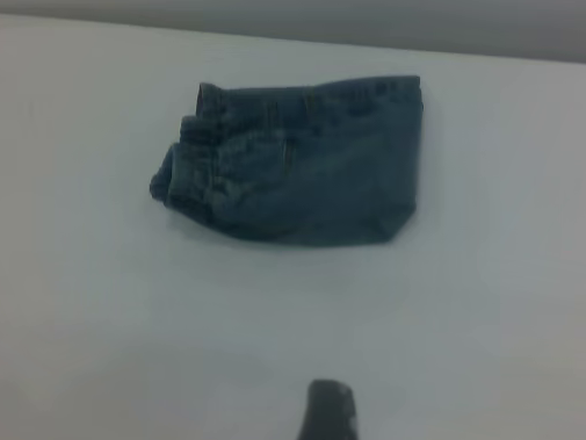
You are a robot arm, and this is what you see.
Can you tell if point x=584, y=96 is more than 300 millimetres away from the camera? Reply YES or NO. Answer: YES
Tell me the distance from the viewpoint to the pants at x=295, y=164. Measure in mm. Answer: It's about 707 millimetres away.
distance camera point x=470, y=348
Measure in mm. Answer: Roughly 587 millimetres from the viewpoint.
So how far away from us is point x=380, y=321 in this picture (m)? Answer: Its depth is about 0.617 metres.
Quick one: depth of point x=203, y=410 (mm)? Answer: That's 589 millimetres.
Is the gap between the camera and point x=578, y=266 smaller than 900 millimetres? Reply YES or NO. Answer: YES
